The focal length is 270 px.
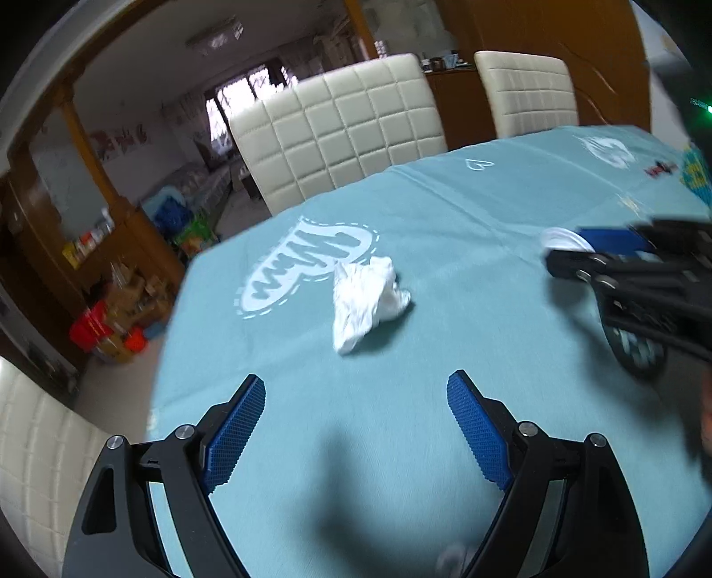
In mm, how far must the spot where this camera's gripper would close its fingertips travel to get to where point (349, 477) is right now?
64

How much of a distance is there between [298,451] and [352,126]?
1.704ft

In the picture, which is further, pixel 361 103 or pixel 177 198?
pixel 177 198

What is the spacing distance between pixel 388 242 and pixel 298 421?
18.4 cm

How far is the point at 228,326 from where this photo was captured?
0.839 ft

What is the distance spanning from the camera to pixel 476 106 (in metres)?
1.430

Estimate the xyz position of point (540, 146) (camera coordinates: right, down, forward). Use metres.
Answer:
(0.319, -0.271, 0.339)

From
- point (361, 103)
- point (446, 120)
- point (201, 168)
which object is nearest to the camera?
point (361, 103)

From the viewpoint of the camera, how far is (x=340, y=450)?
14.5cm

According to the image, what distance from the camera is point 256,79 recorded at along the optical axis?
3698mm

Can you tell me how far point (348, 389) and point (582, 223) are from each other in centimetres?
27.6

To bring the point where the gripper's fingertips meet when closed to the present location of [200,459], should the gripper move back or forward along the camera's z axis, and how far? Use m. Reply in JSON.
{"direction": "back", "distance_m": 0.069}

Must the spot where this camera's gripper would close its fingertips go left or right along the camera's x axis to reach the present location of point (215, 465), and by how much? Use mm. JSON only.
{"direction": "left", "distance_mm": 42}

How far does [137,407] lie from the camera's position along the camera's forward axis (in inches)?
50.64

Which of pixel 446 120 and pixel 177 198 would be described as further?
pixel 177 198

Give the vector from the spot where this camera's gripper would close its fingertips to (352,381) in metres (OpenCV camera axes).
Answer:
(-0.003, 0.018, 0.045)

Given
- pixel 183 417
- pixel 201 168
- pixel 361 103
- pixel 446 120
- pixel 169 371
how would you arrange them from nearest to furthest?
1. pixel 183 417
2. pixel 169 371
3. pixel 361 103
4. pixel 446 120
5. pixel 201 168

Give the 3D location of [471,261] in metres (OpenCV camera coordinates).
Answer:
(0.097, -0.034, 0.214)

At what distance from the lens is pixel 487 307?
181 millimetres

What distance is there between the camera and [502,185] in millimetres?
284

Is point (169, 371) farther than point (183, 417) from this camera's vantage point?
Yes

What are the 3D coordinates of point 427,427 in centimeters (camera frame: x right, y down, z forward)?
(4.0, 7.1, 14.0)

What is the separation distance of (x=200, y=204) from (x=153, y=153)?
2.043 meters

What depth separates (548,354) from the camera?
0.463 ft

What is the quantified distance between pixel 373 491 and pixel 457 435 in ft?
0.182

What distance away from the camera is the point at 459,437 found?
5.11 inches

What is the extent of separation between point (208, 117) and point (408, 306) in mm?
5901
